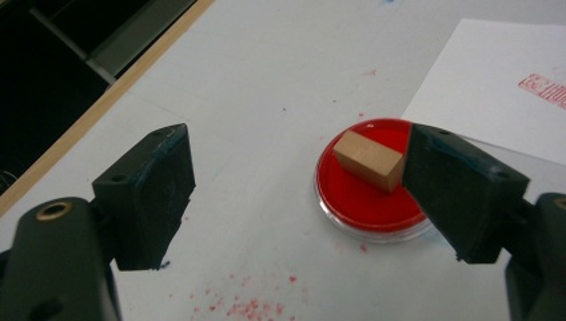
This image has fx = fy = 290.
(1) Would you say the block located at (369, 161) or the spot at pixel (385, 80) is farther from the camera? Reply in plain English.
Solution: Checking the block located at (369, 161) against the spot at pixel (385, 80), the farther from the camera turns out to be the spot at pixel (385, 80).
(2) how far away is the spot at pixel (131, 68) from the camera in this shot
Reply in plain English.
Solution: The spot at pixel (131, 68) appears at a camera distance of 42.4cm.
(3) Does the camera see the spot at pixel (421, 24) at a greater distance than the spot at pixel (184, 98)? Write 1 for yes and 0 for no.
Solution: 0
(4) what is distance of the spot at pixel (90, 47) to the camera
Reply in plain English.
Solution: In this image, the depth of the spot at pixel (90, 47) is roughly 140.0cm.
